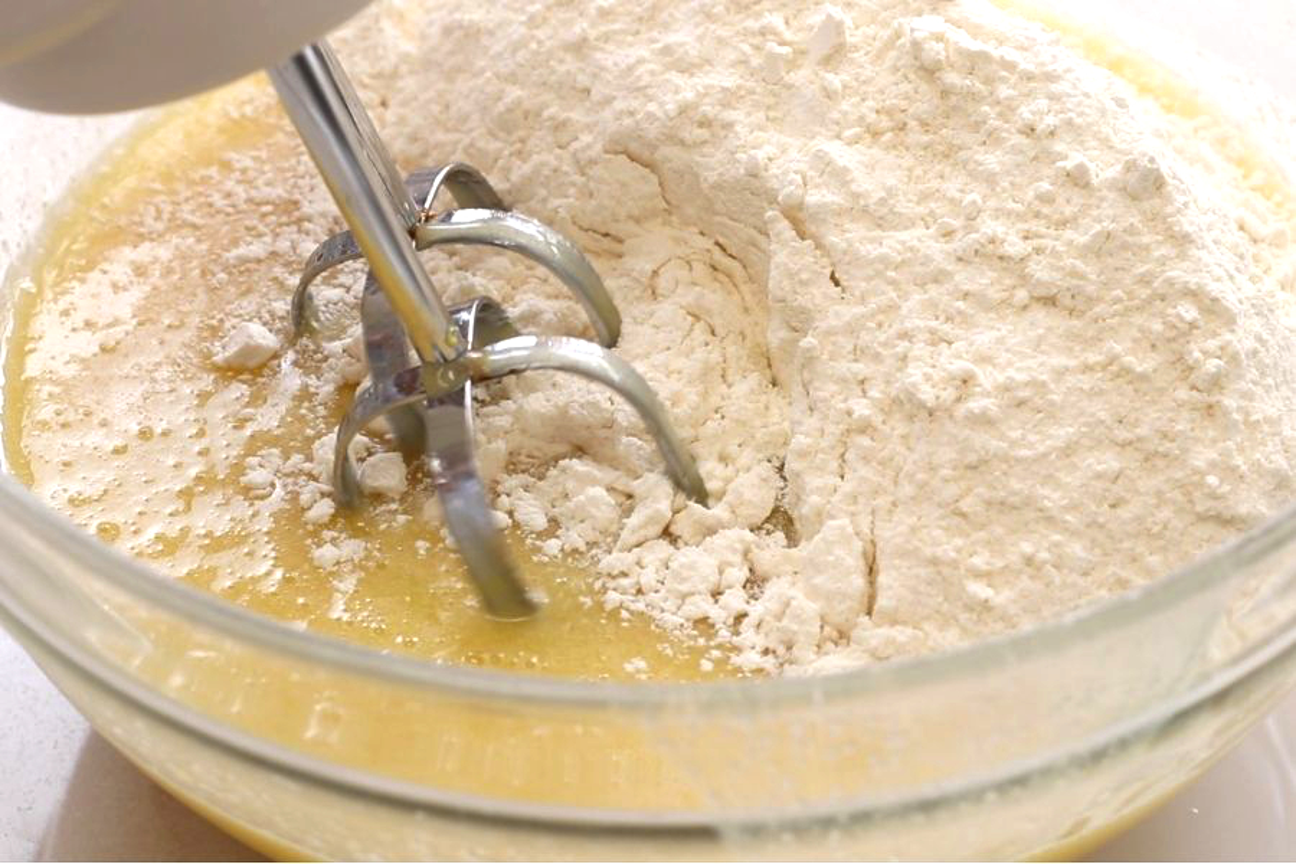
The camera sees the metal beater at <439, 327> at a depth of 368 mm.
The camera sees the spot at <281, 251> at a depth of 433 mm.
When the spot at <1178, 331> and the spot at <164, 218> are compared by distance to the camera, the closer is the spot at <1178, 331>.
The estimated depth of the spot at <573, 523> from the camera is 375 mm.
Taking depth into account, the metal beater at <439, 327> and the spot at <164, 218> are 103 mm apart.
